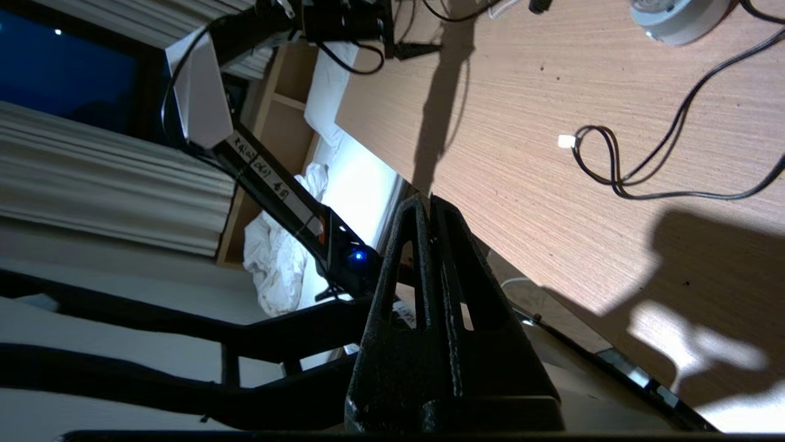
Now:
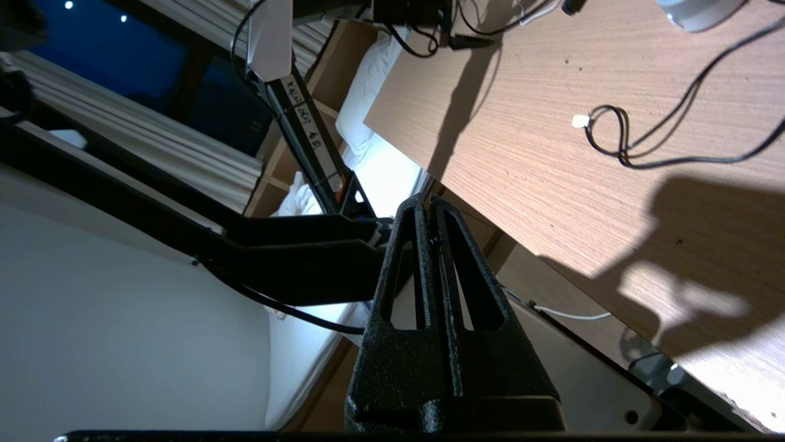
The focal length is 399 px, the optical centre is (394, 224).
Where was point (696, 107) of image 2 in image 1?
[687, 132]
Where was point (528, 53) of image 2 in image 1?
[500, 56]
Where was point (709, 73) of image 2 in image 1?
[697, 95]
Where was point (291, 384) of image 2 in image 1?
hidden
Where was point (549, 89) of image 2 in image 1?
[527, 99]
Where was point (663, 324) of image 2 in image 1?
[680, 371]
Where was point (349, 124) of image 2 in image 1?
[319, 115]
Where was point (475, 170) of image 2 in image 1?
[461, 186]
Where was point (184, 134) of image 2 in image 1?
[150, 151]
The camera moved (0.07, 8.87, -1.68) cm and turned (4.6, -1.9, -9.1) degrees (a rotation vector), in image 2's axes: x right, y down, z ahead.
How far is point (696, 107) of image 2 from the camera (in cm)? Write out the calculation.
Same point in image 1: (687, 132)
Lens distortion: small
With the camera's turn undone = (687, 132) rotated by (-4.6, 1.9, 9.1) degrees = (713, 212)
Disparity in y = 212 - 107 = 105 px
Pixels from centre = 212 - 224 = -12 px
Depth = (focal length · move down - pixels from centre · move ahead) / disparity = (399 · 8.87 - (-12) · (-1.68)) / 105 = (3539.13 - 20.16) / 105 = 3518.97 / 105 = 33.5 cm
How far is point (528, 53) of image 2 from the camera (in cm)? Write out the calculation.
Same point in image 1: (500, 56)
Lens distortion: small
With the camera's turn undone = (500, 56) rotated by (-4.6, 1.9, 9.1) degrees = (533, 110)
Disparity in y = 110 - 53 = 57 px
Pixels from centre = 110 - 224 = -114 px
Depth = (focal length · move down - pixels from centre · move ahead) / disparity = (399 · 8.87 - (-114) · (-1.68)) / 57 = (3539.13 - 191.52) / 57 = 3347.61 / 57 = 58.7 cm
